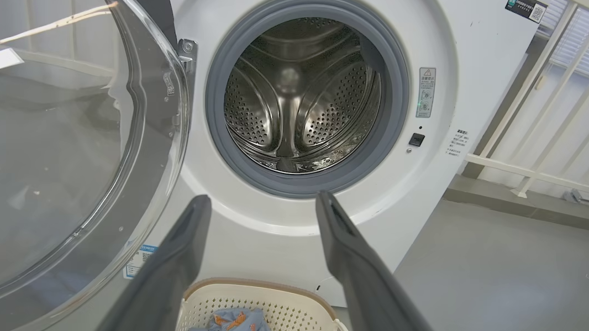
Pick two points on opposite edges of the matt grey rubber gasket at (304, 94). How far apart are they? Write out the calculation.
Actual span ≈ 31.5 cm
Endpoints: (206, 112), (408, 76)
Span in the image = √((408 - 206)² + (112 - 76)²) = 205 px
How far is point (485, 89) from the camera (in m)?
0.416
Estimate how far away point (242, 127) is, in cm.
77.0
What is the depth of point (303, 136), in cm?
78.5
